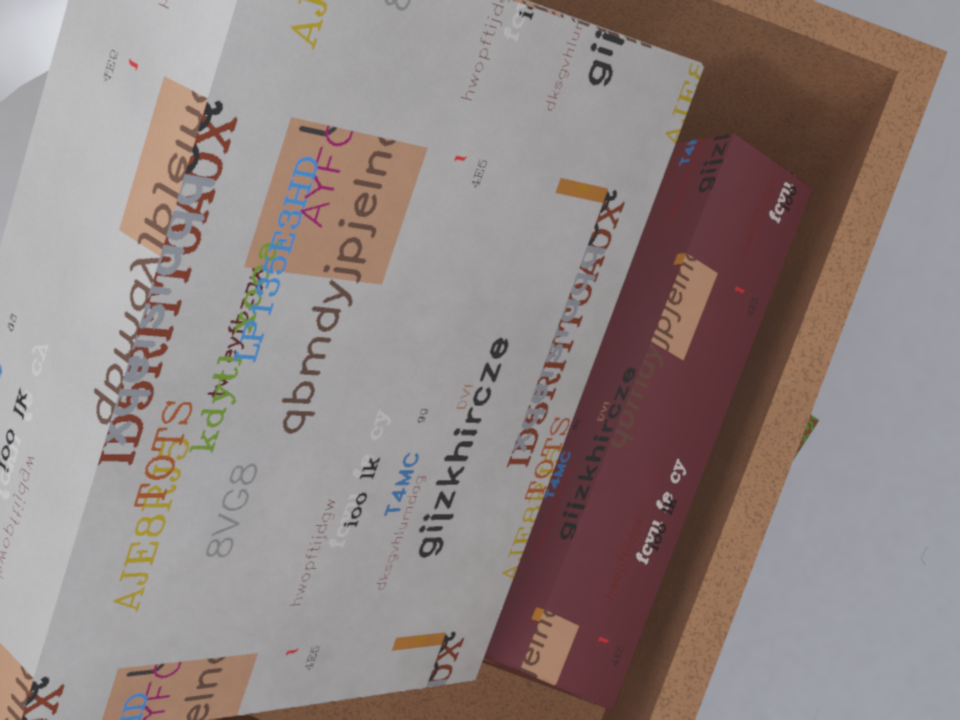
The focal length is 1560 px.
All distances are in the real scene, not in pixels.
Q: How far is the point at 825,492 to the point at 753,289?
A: 159 mm
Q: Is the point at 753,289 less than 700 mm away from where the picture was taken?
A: yep
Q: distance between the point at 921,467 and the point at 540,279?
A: 280 mm
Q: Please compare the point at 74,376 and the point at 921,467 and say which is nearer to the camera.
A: the point at 74,376
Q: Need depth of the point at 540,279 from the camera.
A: 428 mm
